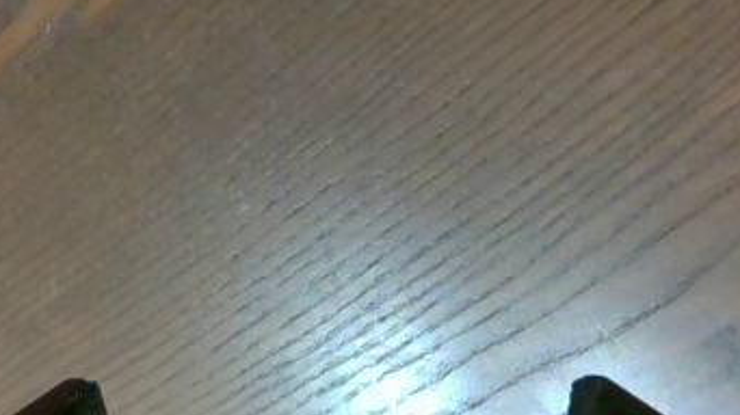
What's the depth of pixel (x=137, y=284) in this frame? Roughly 8.6 in.
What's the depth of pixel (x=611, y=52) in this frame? Roughly 7.5 in.
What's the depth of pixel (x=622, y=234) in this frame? Roughly 8.1 in.
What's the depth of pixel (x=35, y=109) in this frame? Roughly 8.0 in.
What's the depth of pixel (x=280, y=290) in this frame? Roughly 8.5 in.
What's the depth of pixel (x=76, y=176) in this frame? Roughly 8.2 in.
